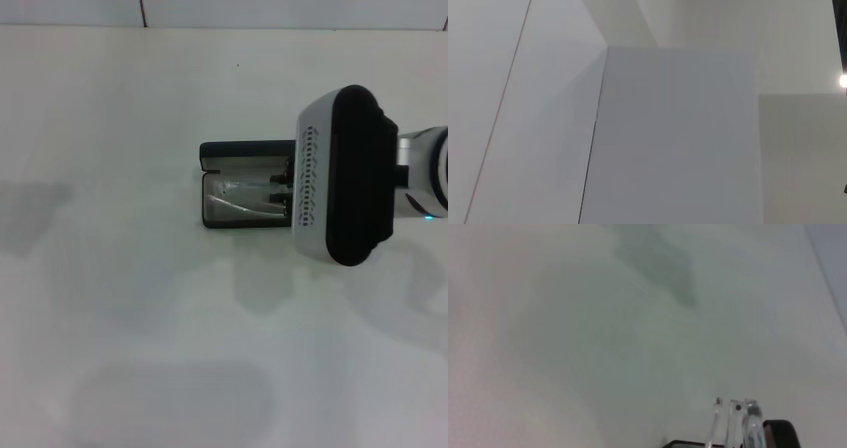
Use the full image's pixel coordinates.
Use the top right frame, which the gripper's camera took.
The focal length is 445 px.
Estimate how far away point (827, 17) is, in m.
2.167
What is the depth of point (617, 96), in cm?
113.9
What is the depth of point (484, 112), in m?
0.698
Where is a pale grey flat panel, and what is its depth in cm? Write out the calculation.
Location: (679, 138)
Edges: (594, 137), (758, 137)
Apparent size = 758 − 594 = 164 px
Physical size ≈ 38.0 cm
Depth = focal length × physical size ÷ apparent size = 445 × 38.0 ÷ 164 = 103.1 cm
